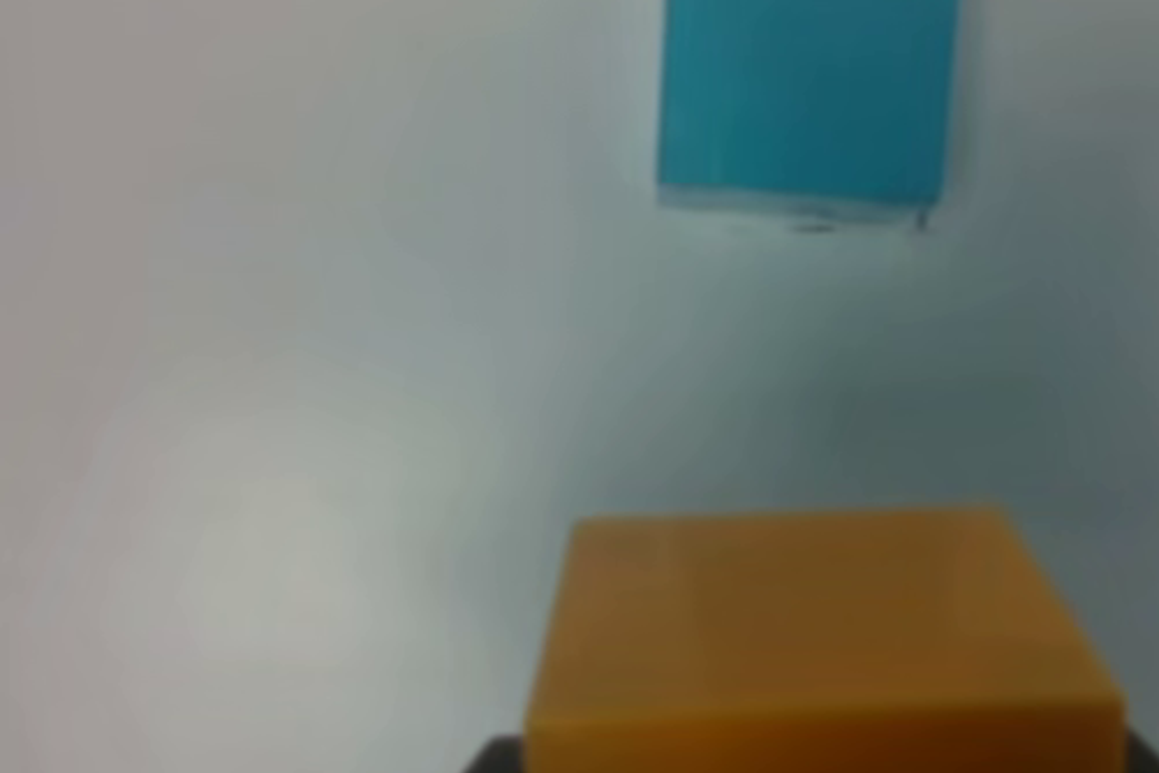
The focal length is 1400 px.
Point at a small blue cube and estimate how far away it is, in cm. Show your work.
Pixel: (810, 42)
Edge pixels: (667, 31), (951, 54)
Size in the image = √((951 - 667)² + (54 - 31)²) = 285 px
Physical size ≈ 4.0 cm
Distance = focal length × physical size / size in the image = 1400 × 4.0 / 285 = 19.6 cm
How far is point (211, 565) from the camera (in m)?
0.233
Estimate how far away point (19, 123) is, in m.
0.223
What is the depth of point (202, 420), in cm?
23.0
